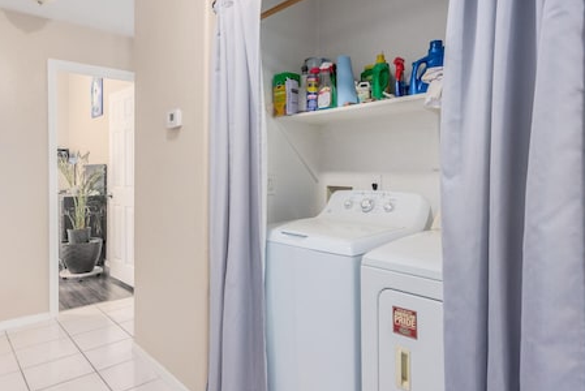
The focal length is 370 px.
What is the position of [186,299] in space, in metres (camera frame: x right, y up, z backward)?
(-0.57, -0.56, -2.03)

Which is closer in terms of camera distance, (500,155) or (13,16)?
(500,155)

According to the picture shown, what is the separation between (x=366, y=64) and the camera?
207 centimetres

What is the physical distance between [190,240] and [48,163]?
1.99m

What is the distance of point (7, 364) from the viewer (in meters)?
2.48

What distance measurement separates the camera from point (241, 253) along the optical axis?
1.66m

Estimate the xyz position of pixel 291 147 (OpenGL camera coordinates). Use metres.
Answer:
(-0.01, 0.29, -2.19)

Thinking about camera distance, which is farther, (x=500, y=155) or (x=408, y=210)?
(x=408, y=210)

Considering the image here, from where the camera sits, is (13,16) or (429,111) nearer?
(429,111)

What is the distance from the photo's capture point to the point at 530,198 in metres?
0.81

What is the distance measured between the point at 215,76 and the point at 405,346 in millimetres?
1396

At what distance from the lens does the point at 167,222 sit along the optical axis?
7.10ft

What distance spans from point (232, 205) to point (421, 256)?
0.83 metres

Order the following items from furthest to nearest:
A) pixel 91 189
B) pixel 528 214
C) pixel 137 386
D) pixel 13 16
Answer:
pixel 91 189
pixel 13 16
pixel 137 386
pixel 528 214

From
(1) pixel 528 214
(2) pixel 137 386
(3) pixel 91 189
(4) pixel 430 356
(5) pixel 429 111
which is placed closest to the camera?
(1) pixel 528 214

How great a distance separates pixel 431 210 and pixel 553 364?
107 centimetres

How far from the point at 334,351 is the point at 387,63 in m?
1.42

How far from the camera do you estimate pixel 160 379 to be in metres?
2.29

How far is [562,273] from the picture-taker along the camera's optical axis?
778mm

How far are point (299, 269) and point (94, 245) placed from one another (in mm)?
3459

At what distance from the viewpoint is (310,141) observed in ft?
7.57

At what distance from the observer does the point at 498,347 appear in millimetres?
903

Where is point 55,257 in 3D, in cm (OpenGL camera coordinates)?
(-204, -52, -319)
